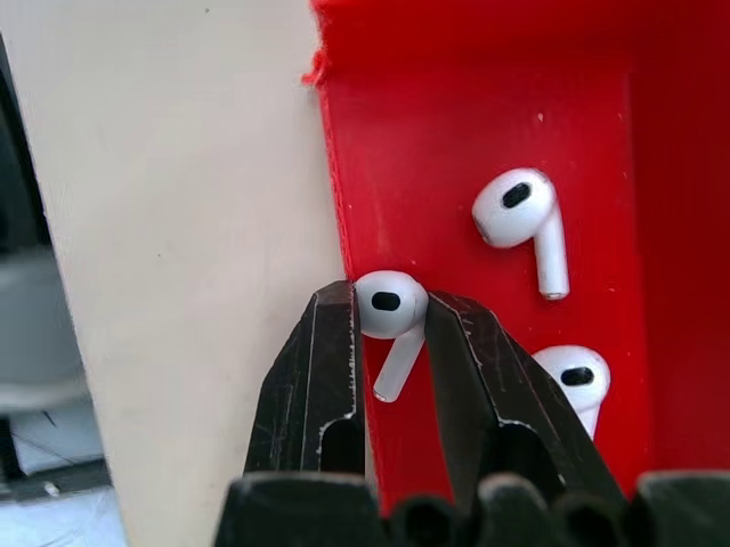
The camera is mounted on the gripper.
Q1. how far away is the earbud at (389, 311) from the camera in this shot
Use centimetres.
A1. Roughly 9.3 cm

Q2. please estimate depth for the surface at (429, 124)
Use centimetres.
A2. Roughly 10.5 cm

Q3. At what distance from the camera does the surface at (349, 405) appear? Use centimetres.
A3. Roughly 6.0 cm

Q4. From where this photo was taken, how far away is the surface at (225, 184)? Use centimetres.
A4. Roughly 10.9 cm

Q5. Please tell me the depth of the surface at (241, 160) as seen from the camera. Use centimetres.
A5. Roughly 10.8 cm

